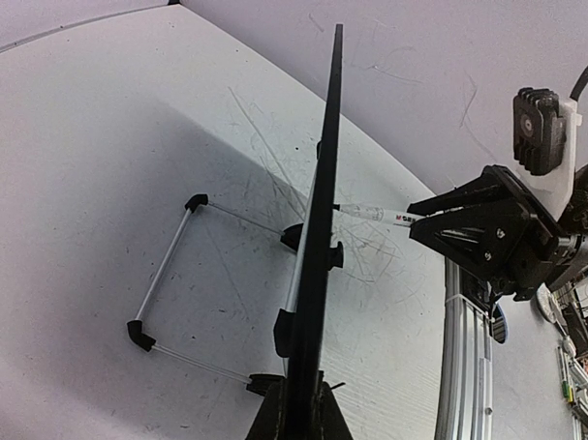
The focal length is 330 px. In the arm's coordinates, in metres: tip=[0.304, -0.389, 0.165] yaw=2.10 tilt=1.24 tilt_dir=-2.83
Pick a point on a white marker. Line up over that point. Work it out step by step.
White marker: pixel (394, 218)
Spot straight below the gripper: (186, 427)
Gap right in the picture ≈ 0.080 m
Gap up in the picture ≈ 0.125 m
Picture right, in the arm's axes = (cos(yaw), sin(yaw)) = (cos(2.10), sin(2.10)) = (-0.505, 0.863)
Picture up, in the arm's axes = (-sin(yaw), cos(yaw)) = (-0.863, -0.505)
Move = gap right · picture right + gap up · picture up = 0.080 · (-0.505, 0.863) + 0.125 · (-0.863, -0.505) = (-0.148, 0.006) m
Target = tip + move = (0.304, -0.389) + (-0.148, 0.006) = (0.156, -0.383) m
Distance to move = √((-0.148)² + 0.006²) = 0.148 m
Lined up to begin with (within 0.02 m)? 0.148 ≥ 0.02, so no
